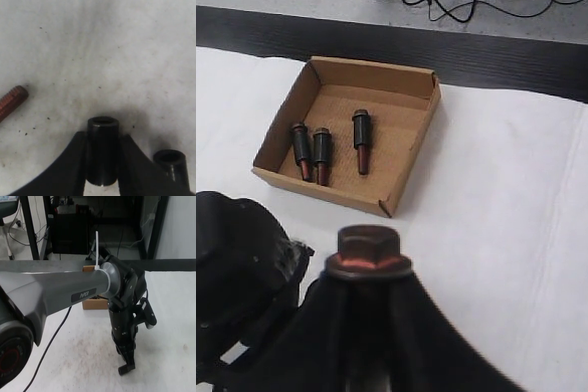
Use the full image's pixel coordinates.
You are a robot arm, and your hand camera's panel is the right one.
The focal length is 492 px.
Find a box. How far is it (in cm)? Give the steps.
Position in the image: (347, 100)
Edge pixels: (320, 198), (373, 62)
Size in pixels = √((373 − 320)² + (198 − 62)²) = 146 px
True size ≈ 15.9 cm
Depth = focal length × true size / size in pixels = 492 × 15.9 / 146 = 53.6 cm
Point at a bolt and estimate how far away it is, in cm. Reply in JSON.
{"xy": [368, 253], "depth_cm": 10.7}
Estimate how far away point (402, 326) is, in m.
0.091
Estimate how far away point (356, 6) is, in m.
1.697
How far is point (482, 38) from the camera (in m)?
0.563
